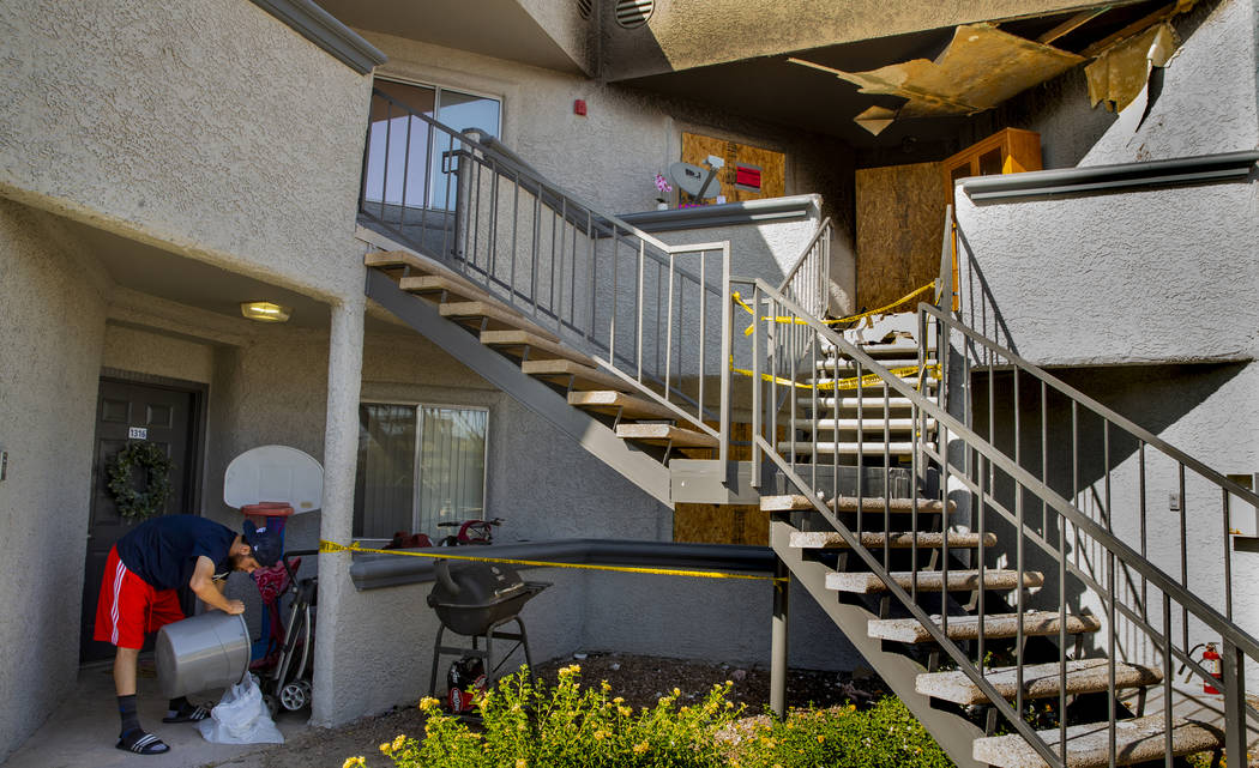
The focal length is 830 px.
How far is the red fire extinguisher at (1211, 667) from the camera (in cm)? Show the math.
Edges: (1211, 642), (1211, 694)
Physical span ~ 31.1 cm
Span in the image = 694 - 642 = 52 px
Distance = focal length * physical span / span in the image = 830 * 31.1 / 52 = 496.4 cm
